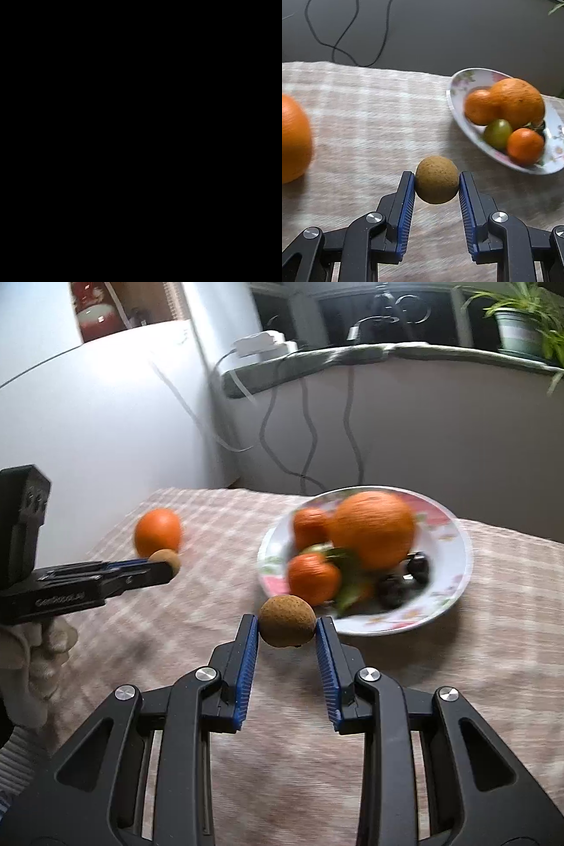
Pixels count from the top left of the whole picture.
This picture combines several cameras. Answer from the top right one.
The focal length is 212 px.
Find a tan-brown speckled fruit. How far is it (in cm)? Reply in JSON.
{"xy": [436, 179], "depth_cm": 10.9}
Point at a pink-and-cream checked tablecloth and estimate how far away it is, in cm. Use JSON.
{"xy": [359, 101], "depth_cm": 22.8}
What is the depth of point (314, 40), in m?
0.455
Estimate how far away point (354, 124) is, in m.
0.204
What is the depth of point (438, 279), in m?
0.124
